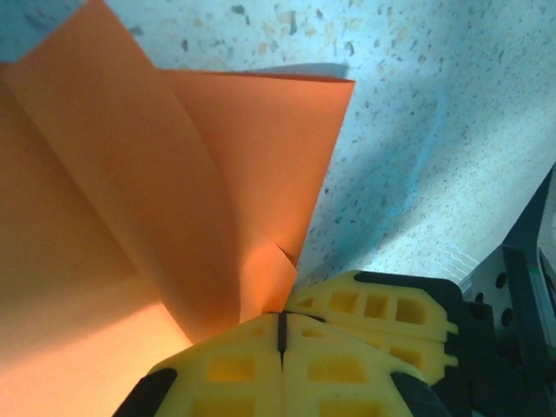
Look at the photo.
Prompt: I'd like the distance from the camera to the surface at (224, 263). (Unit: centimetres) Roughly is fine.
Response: 9 cm

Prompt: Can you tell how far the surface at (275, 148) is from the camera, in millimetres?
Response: 86 mm

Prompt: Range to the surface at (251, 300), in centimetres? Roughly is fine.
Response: 11 cm

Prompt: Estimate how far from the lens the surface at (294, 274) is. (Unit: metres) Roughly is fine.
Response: 0.12 m

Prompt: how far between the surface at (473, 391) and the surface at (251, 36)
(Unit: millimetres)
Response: 111 mm

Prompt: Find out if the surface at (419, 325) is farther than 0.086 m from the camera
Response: yes

